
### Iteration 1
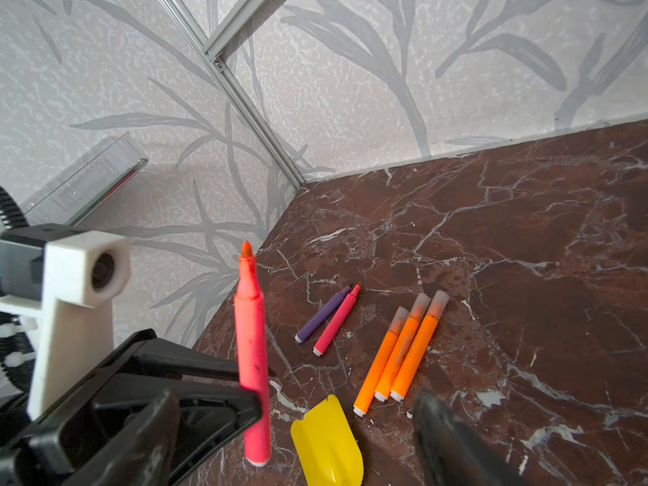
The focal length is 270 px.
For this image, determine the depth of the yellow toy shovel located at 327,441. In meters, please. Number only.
0.310
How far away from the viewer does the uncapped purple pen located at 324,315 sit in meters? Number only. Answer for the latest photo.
0.438

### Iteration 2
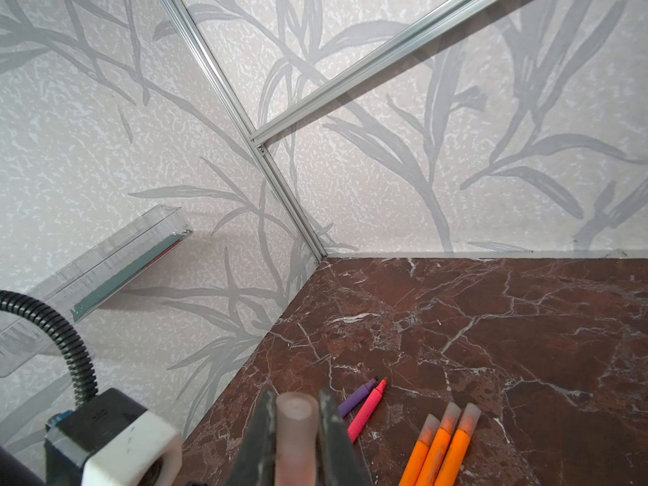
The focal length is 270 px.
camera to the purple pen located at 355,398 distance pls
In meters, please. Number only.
0.441
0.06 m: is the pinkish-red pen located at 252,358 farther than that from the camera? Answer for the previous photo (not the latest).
yes
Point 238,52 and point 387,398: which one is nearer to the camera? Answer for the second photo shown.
point 387,398
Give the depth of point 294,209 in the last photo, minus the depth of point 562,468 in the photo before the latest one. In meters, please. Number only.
0.598
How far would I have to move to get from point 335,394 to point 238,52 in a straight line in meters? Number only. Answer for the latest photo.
0.707
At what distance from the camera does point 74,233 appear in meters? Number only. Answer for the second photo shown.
0.478
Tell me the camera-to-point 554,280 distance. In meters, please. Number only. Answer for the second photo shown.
0.463
